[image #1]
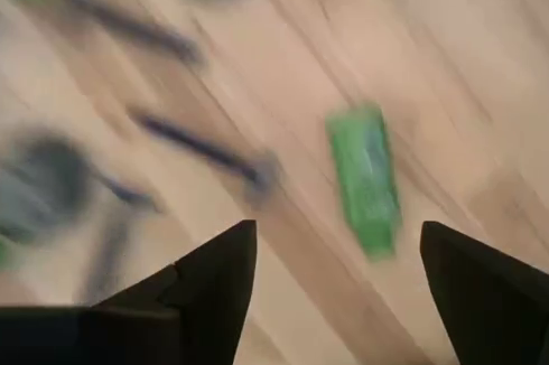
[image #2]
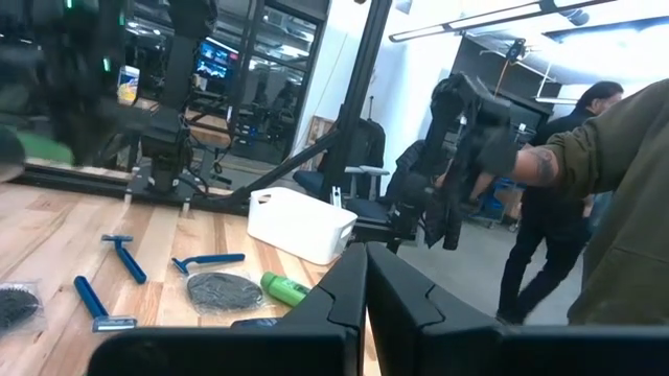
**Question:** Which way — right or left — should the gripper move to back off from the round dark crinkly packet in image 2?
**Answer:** Right.

